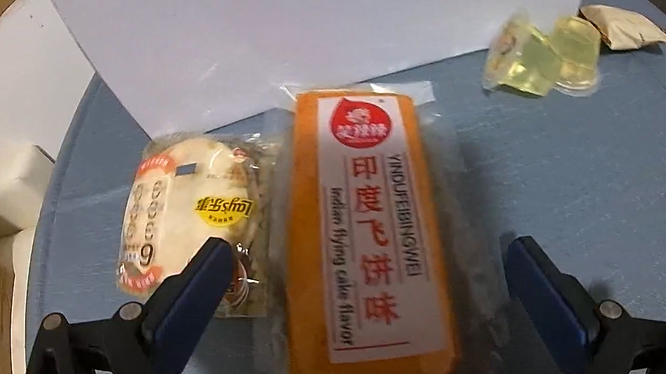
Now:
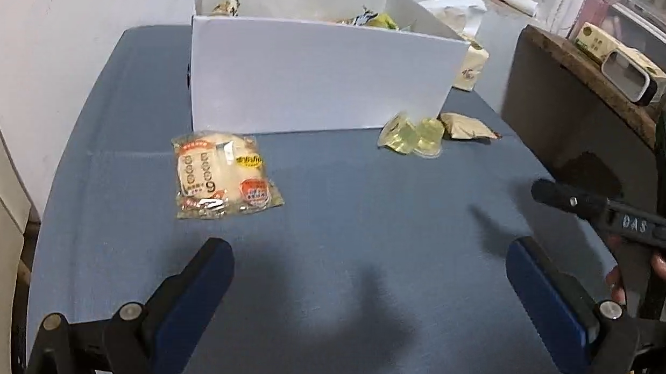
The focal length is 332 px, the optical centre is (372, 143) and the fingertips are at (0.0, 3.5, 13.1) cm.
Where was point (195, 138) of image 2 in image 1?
[160, 150]
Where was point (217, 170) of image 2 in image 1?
[165, 223]
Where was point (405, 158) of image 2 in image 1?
[541, 104]
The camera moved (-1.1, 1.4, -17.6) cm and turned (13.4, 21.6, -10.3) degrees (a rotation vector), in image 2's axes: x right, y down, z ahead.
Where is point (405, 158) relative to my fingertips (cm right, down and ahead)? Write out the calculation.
Match in image 1: (541, 104)
Lens distortion: large, but it mostly cancels out here
Without the rotation = (541, 104) rotated by (-13.4, -21.6, 10.3) degrees = (401, 200)
Disparity in y = 200 - 158 = 42 px
Pixels from centre = 200 - 143 = 57 px
Depth = (focal length * move down - pixels from centre * move ahead) / disparity = (332 * 1.4 - 57 * (-17.6)) / 42 = (464.8 - (-1003.2)) / 42 = 1468 / 42 = 35.0 cm
Right of the camera = (x - centre x) * depth / focal length = (405 - 372) * 35.0 / 332 = 3.5 cm
Down from the camera = (y - centre y) * depth / focal length = (158 - 143) * 35.0 / 332 = 1.6 cm
Offset = (right, down, depth) - fingertips = (3.5, 1.6, 35.0) - (0.0, 3.5, 13.1) = (3.5, -1.9, 21.9) cm
If I closed now, would that point be between the fingertips? no
